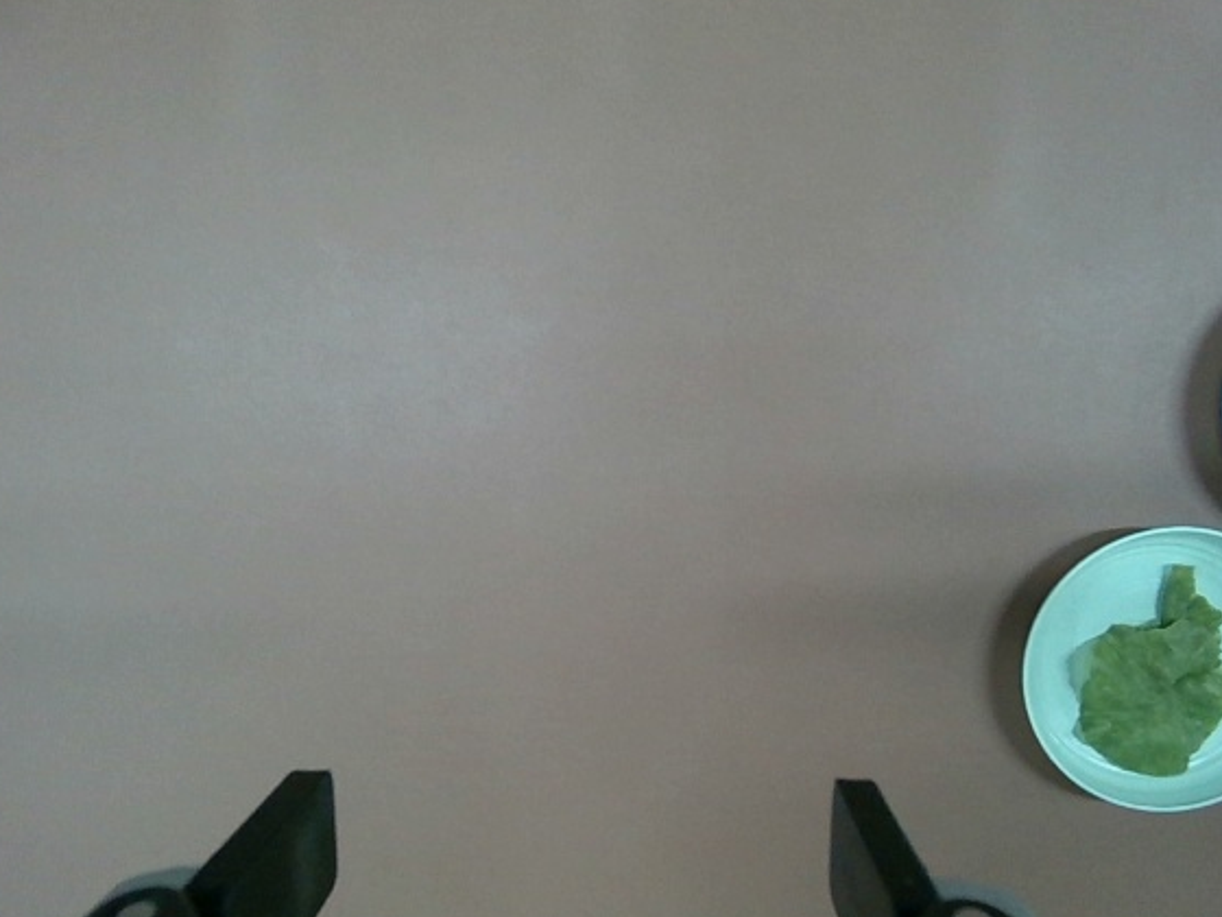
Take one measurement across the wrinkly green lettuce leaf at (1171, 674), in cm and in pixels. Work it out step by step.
Physical size ≈ 11.7 cm
Opposite edges: (1091, 745), (1221, 631)
Size in the image = √((1221 - 1091)² + (745 - 631)²) = 173 px
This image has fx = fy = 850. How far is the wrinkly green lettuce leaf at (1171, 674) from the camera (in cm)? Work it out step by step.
Distance = focal length · physical size / size in the image = 850 · 11.7 / 173 = 57.5 cm
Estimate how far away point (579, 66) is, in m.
0.561
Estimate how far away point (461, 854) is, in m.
0.626
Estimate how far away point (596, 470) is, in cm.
59.1
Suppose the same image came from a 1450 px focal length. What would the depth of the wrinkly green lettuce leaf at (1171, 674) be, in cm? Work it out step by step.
Distance = focal length · physical size / size in the image = 1450 · 11.7 / 173 = 98.1 cm
